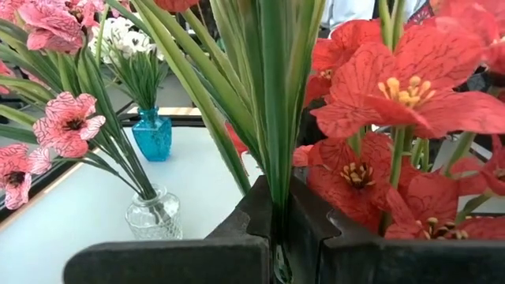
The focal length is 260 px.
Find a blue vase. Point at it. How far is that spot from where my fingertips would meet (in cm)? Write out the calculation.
Where the fingertips would meet: pixel (278, 189), depth ≈ 11.0 cm
Blue vase: pixel (153, 127), depth ≈ 57.9 cm
Ahead = object depth − fingertip depth = 57.9 − 11.0 = 46.9 cm
Right of the fingertips ≈ -24.0 cm
Down from the fingertips ≈ -5.9 cm
Straight-line distance = √(ahead² + right² + down²) = √(46.9² + (-24.0)² + (-5.9)²) = 53.0 cm
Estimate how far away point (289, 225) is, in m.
0.09
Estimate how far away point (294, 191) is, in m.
0.09
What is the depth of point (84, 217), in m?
0.46
